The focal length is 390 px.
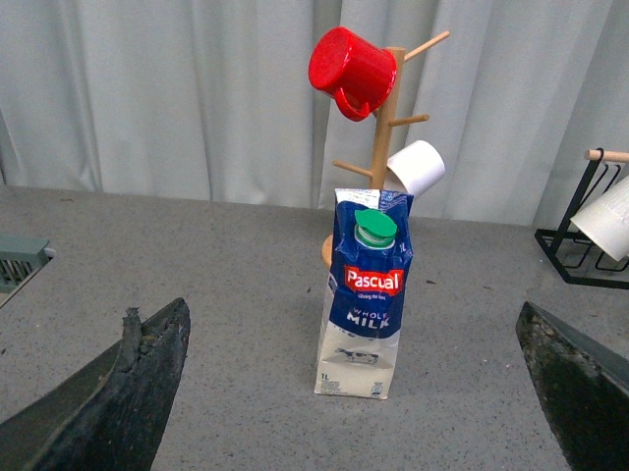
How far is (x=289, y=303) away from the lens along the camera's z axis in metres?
0.502

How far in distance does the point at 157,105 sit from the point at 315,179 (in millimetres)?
286

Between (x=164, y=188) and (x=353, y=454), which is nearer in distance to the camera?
(x=353, y=454)

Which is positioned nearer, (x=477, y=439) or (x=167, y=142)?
(x=477, y=439)

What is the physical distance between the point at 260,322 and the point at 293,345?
0.175 feet

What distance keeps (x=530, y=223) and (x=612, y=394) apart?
2.396ft

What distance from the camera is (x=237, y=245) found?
0.602 m

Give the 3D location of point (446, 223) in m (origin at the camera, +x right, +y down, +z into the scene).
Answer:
(0.236, -0.034, 0.698)

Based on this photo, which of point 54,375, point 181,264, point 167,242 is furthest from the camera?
point 167,242

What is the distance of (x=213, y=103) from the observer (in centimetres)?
63.2

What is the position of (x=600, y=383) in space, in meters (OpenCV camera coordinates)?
(0.054, 0.027, 0.074)

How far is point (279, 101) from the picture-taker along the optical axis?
2.016 ft

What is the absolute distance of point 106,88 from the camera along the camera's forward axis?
623mm

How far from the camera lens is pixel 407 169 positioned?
50.7cm

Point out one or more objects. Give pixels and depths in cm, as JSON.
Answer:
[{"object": "red mug", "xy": [349, 69], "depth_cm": 39.3}, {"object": "milk", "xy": [366, 285], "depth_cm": 29.7}]

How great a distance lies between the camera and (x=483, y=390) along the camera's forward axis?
16.15 inches

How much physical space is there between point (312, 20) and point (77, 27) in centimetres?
35.2

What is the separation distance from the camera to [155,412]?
82 mm
